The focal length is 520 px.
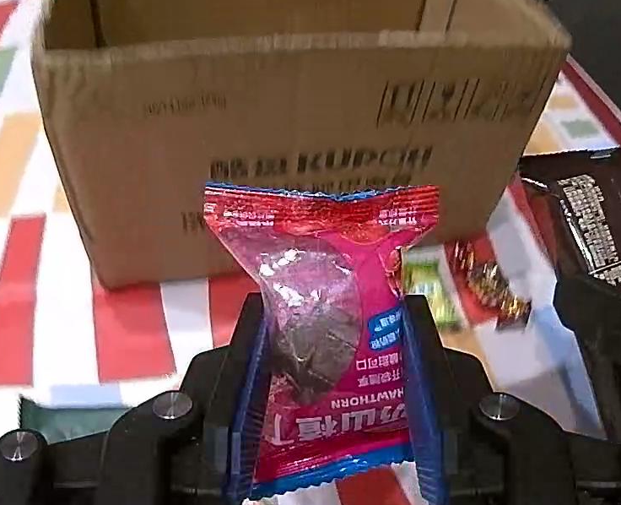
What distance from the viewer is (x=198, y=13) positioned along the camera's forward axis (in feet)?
0.97

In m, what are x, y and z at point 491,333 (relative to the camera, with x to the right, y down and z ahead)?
(0.103, 0.048, 0.284)

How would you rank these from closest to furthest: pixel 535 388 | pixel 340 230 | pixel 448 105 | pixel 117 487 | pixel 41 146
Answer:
pixel 117 487
pixel 340 230
pixel 448 105
pixel 535 388
pixel 41 146

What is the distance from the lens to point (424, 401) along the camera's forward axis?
0.09 m

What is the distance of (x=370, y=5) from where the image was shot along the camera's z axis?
31.7cm

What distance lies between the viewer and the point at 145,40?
0.30m

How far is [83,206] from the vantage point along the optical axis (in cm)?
21.7

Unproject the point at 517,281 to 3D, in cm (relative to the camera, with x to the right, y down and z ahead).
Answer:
(12.8, 2.1, 30.6)

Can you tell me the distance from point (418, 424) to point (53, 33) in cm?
19.9

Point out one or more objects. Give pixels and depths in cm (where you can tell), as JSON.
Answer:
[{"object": "open cardboard box", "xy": [291, 103], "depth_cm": 19.5}, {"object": "dark packet", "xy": [612, 213], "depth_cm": 15.1}, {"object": "green candy", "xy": [430, 289]}, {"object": "pink hawthorn snack packet", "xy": [333, 247], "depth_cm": 12.4}]

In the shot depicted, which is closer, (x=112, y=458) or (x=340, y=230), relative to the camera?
(x=112, y=458)

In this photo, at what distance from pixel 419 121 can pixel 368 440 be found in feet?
0.48

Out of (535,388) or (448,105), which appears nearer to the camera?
(448,105)

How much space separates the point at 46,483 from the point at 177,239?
0.19 metres

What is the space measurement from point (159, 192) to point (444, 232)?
16.8cm

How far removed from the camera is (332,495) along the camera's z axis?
226 millimetres

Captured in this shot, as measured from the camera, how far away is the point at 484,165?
0.26 metres

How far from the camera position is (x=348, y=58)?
0.18m
